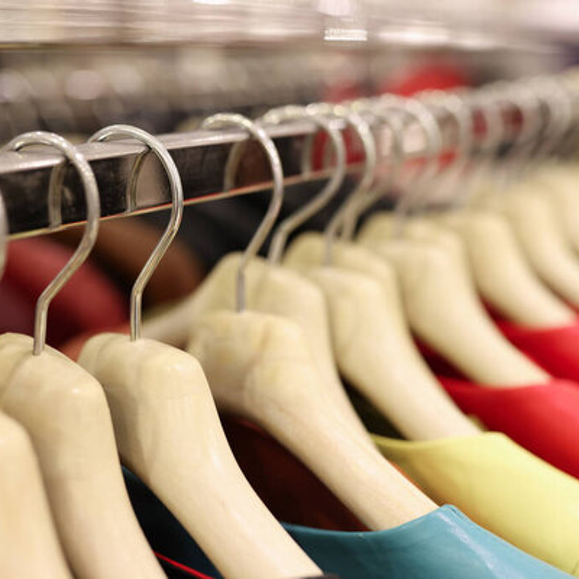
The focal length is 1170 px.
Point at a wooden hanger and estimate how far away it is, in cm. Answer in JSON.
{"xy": [375, 333], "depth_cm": 59.2}
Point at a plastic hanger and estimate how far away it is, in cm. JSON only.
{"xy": [296, 388], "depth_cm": 52.7}
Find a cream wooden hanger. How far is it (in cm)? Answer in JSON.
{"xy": [272, 284], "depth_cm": 59.0}
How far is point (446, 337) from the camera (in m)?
0.635
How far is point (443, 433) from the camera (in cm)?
57.4
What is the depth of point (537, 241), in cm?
75.5
